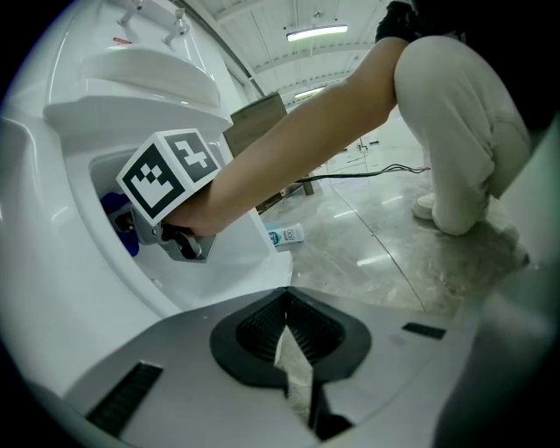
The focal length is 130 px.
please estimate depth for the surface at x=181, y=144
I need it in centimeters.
That's 9.2 cm.

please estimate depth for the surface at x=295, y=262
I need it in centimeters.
That's 38.5 cm.

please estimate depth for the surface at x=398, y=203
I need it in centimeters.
That's 42.6 cm.

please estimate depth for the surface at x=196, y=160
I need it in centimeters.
That's 10.7 cm.

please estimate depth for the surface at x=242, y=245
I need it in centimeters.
That's 31.9 cm.

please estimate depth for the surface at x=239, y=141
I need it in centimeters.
That's 84.5 cm.

